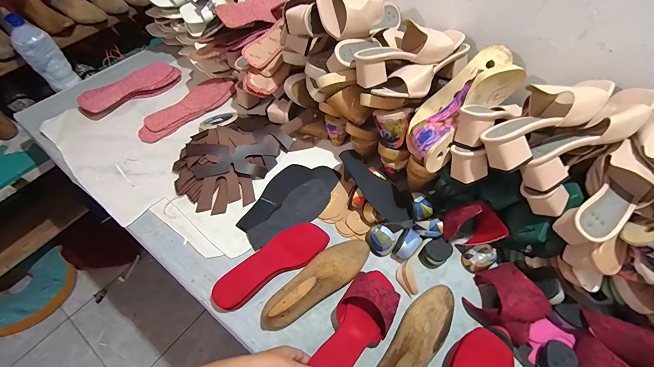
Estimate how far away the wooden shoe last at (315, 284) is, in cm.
55.4
